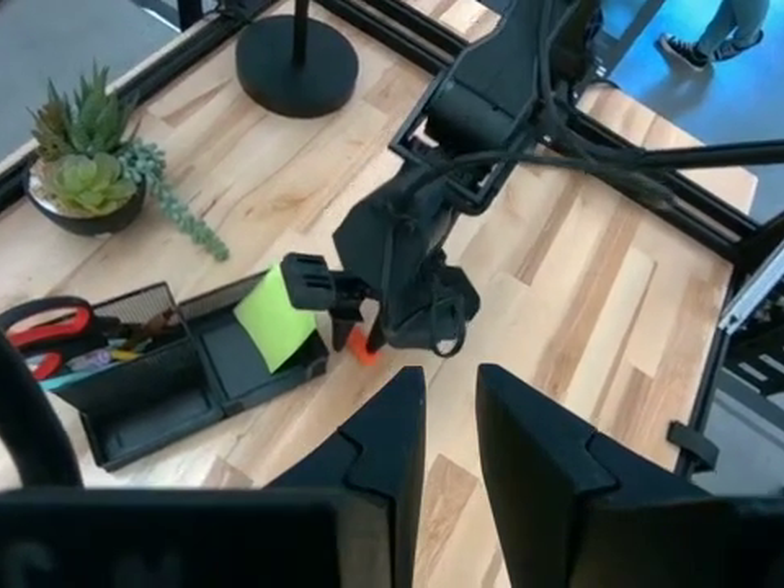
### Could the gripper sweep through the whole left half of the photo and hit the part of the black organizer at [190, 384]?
yes

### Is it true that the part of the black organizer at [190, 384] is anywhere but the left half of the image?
no

